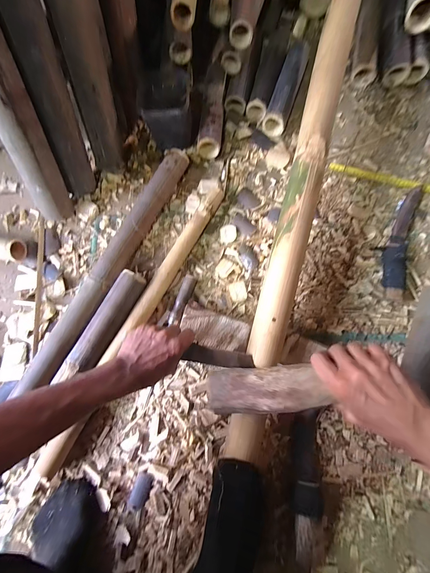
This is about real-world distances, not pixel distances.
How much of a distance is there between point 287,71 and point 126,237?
0.565 metres

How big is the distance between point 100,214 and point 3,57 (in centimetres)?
29.4

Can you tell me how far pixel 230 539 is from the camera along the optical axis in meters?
0.365

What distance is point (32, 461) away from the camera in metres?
0.493

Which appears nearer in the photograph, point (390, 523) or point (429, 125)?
point (390, 523)

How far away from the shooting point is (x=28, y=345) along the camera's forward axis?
55.6 centimetres

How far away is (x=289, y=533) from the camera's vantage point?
45.5cm

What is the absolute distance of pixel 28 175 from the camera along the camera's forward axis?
52.0 cm

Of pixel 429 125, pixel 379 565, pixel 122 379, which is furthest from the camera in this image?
pixel 429 125

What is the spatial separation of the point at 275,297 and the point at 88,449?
0.458 m

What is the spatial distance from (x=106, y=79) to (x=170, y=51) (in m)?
0.162

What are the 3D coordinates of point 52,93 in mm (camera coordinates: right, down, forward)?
(-295, -351, 470)

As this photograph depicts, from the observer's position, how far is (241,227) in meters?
0.601

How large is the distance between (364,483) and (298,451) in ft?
0.425

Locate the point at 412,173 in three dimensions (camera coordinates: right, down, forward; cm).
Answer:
(47.8, -27.3, 62.7)

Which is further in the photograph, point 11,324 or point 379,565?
point 11,324

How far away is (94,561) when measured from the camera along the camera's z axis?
44.5 centimetres

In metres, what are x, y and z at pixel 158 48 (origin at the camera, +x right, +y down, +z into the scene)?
(-0.142, -0.597, 0.648)

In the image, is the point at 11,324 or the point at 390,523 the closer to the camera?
the point at 390,523

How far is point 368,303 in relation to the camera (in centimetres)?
55.7

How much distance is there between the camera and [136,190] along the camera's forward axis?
0.647 m

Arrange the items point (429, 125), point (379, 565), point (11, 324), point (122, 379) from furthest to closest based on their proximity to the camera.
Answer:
point (429, 125), point (11, 324), point (379, 565), point (122, 379)

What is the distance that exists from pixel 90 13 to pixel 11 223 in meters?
0.461
